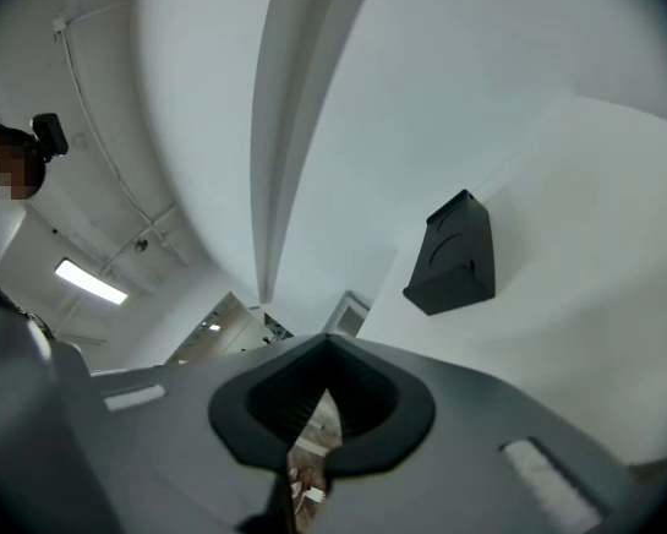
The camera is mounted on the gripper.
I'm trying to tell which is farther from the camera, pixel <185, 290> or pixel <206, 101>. pixel <185, 290>
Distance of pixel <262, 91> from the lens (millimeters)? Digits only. 393
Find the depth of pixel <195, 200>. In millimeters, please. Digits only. 1337
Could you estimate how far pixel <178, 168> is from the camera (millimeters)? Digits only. 1103
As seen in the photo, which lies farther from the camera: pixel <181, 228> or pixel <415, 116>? pixel <181, 228>
